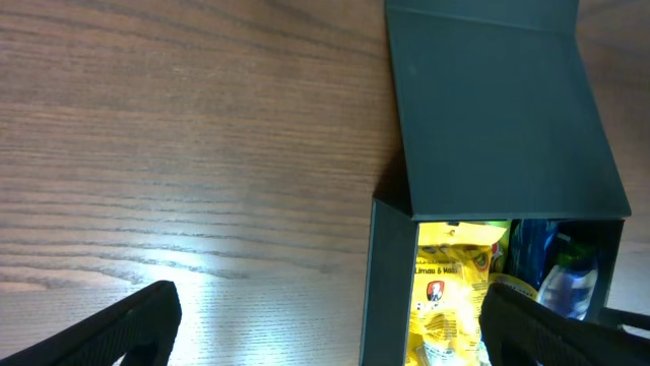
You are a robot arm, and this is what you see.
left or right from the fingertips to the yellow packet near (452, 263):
Right.
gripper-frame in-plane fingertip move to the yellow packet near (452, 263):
10.2cm right, 10.5cm down.
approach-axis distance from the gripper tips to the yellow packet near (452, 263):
14.3cm.
